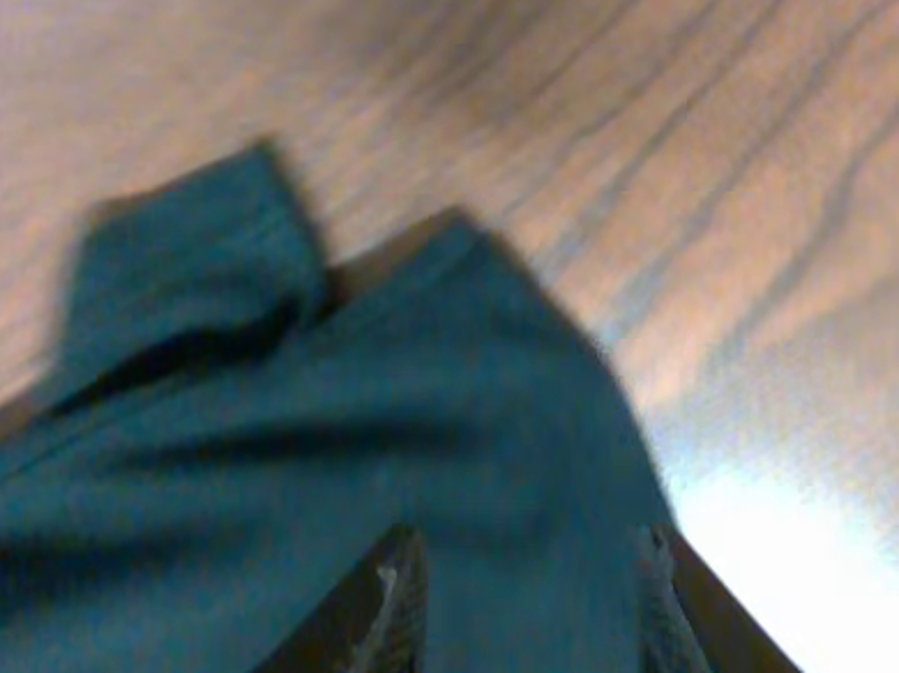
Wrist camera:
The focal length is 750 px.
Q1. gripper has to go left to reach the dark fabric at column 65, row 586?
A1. Yes.

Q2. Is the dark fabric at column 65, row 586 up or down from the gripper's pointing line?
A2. Down.

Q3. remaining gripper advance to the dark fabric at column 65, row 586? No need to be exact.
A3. About 7 centimetres.

